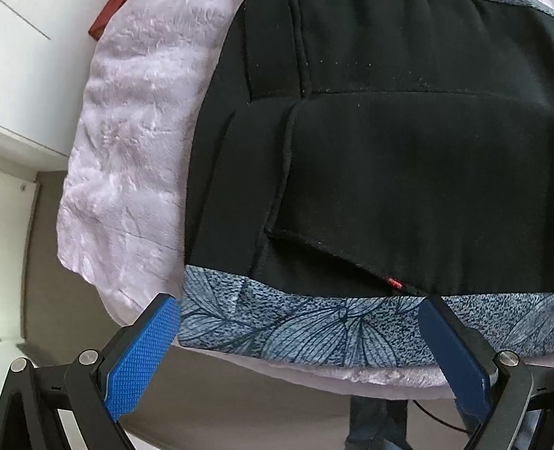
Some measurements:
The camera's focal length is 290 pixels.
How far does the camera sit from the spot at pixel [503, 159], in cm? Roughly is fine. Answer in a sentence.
The spot at pixel [503, 159] sits 13 centimeters from the camera.
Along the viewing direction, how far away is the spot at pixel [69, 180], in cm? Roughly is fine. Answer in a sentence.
The spot at pixel [69, 180] has a depth from the camera of 23 centimeters.
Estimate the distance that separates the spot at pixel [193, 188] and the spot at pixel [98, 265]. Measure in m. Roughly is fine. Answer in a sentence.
The spot at pixel [98, 265] lies at a distance from the spot at pixel [193, 188] of about 0.11 meters.
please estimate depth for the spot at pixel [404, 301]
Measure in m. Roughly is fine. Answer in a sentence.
Along the camera's viewing axis, the spot at pixel [404, 301] is 0.14 meters out.
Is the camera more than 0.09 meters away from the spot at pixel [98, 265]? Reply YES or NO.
YES
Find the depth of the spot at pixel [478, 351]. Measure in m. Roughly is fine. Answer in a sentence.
The camera sees the spot at pixel [478, 351] at a depth of 0.06 meters.
